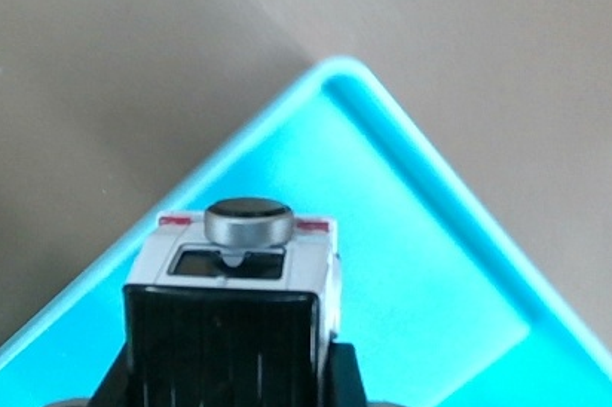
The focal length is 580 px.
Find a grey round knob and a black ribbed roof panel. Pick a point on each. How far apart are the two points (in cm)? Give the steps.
Grey round knob: pixel (250, 223), depth ≈ 13.6 cm
Black ribbed roof panel: pixel (229, 379), depth ≈ 12.6 cm
Difference across the image ≈ 3.4 cm
Depth difference = 13.6 - 12.6 = 1.0 cm
Distance = √(difference across the image² + depth difference²) = √(3.4² + 1.0²) = 3.5 cm
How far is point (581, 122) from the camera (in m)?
0.338
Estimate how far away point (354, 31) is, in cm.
31.9
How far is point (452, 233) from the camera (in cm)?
34.8
